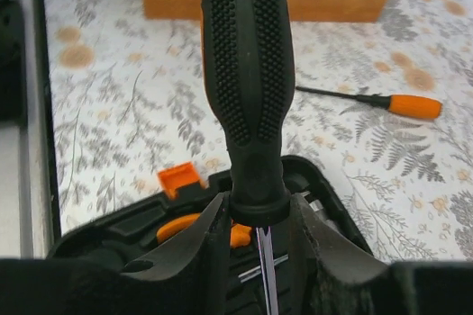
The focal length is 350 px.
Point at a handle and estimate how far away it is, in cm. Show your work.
Position in the image: (246, 36)
Edges: (204, 84), (294, 79)
Size in the image = √((294 − 204)² + (84 − 79)²) = 90 px
Physical size ≈ 2.8 cm
Depth = focal length × physical size / size in the image = 350 × 2.8 / 90 = 10.9 cm
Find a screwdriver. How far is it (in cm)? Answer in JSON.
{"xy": [413, 106], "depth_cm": 43.7}
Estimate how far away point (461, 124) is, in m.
0.462
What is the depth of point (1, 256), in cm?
29.4
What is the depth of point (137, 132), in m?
0.378
